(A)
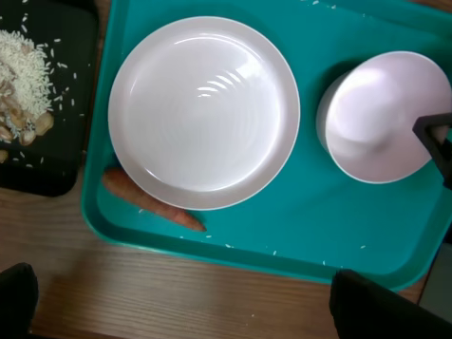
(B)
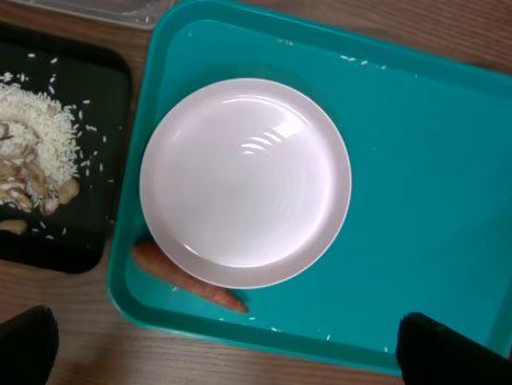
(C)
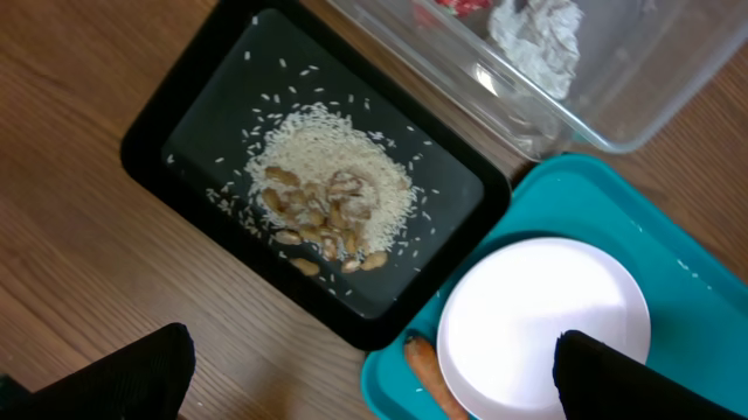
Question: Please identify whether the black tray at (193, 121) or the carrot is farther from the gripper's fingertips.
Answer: the black tray

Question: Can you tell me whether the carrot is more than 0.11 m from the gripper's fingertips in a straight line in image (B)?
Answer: yes

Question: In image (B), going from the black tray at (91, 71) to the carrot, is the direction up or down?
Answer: down

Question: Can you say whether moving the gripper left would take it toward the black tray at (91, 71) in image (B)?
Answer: yes

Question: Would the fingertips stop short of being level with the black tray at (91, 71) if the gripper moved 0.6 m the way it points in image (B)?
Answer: no

